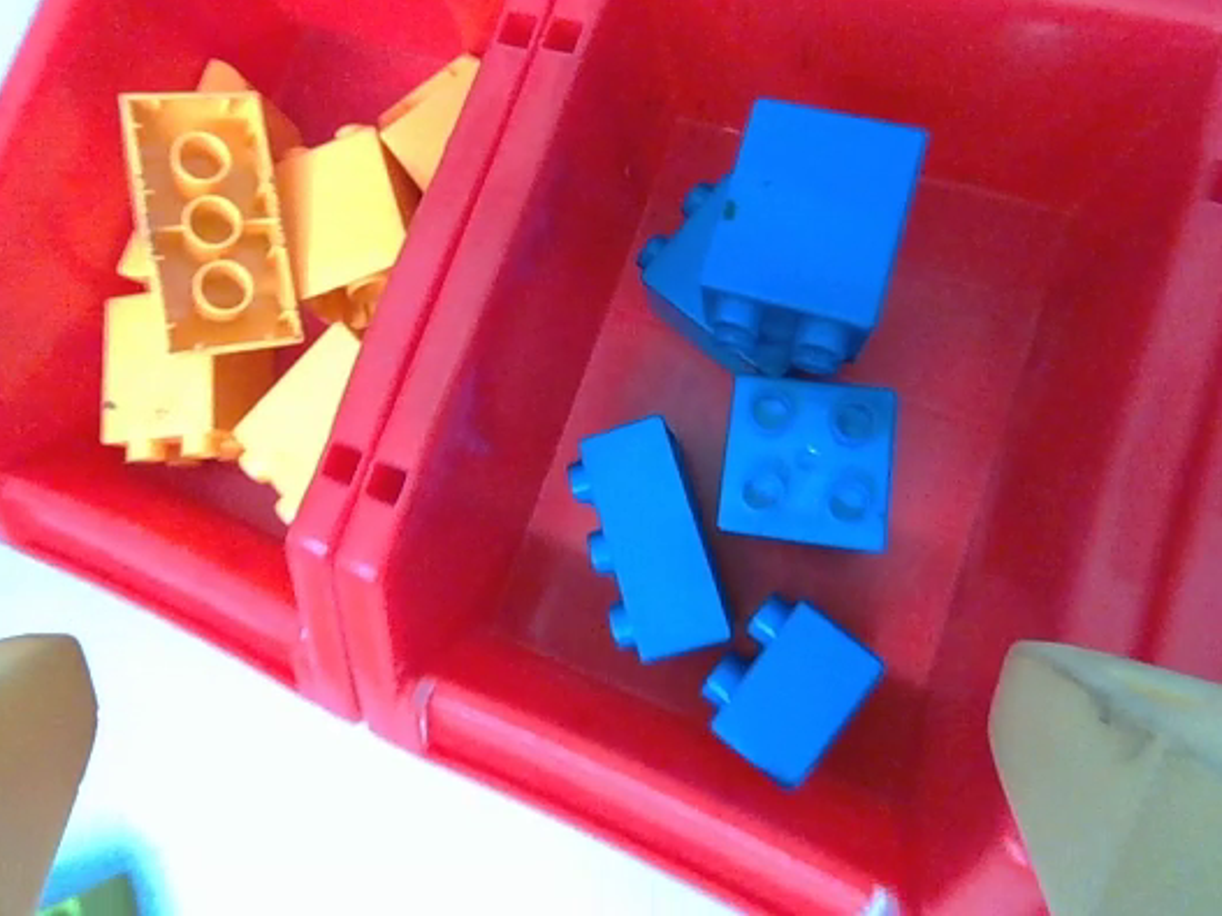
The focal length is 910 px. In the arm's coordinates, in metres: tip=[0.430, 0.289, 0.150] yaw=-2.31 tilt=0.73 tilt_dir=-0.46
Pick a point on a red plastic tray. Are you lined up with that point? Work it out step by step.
Red plastic tray: at (1074, 346)
Going straight down, the gripper lands at: (653, 633)
Offset right in the image ≈ 0.083 m
Offset up in the image ≈ 0.055 m
Image right, in the arm's axes = (cos(yaw), sin(yaw)) = (cos(-2.31), sin(-2.31)) = (-0.674, -0.739)
Image up, in the arm's axes = (-sin(yaw), cos(yaw)) = (0.739, -0.674)
Move = offset right × image right + offset up × image up = 0.083 × (-0.674, -0.739) + 0.055 × (0.739, -0.674) = (-0.015, -0.098) m
Goal = tip + move = (0.430, 0.289) + (-0.015, -0.098) = (0.415, 0.191) m
Length of the move = √((-0.015)² + (-0.098)²) = 0.099 m
Lined up (within 0.02 m)? 0.099 ≥ 0.02, so no
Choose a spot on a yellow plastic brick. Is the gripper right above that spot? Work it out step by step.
Yellow plastic brick: at (202, 186)
Going straight down, the gripper lands at: (653, 633)
Offset right in the image ≈ -0.103 m
Offset up in the image ≈ 0.101 m
Image right, in the arm's axes = (cos(yaw), sin(yaw)) = (cos(-2.31), sin(-2.31)) = (-0.674, -0.739)
Image up, in the arm's axes = (-sin(yaw), cos(yaw)) = (0.739, -0.674)
Move = offset right × image right + offset up × image up = -0.103 × (-0.674, -0.739) + 0.101 × (0.739, -0.674) = (0.144, 0.008) m
Goal = tip + move = (0.430, 0.289) + (0.144, 0.008) = (0.574, 0.297) m
Length of the move = √(0.144² + 0.008²) = 0.144 m
Lined up (within 0.02 m)? 0.144 ≥ 0.02, so no
